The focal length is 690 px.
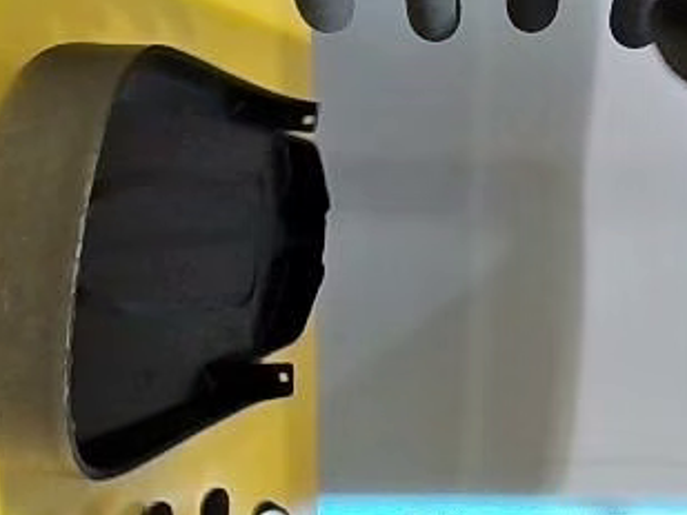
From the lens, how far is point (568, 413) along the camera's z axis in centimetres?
67.6

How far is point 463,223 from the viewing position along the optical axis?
647 mm

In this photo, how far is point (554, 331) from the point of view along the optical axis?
657mm

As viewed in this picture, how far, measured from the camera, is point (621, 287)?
635 millimetres

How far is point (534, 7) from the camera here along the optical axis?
0.578 ft

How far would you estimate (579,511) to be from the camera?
0.699m

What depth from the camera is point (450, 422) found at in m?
0.700

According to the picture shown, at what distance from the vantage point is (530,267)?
2.120 feet
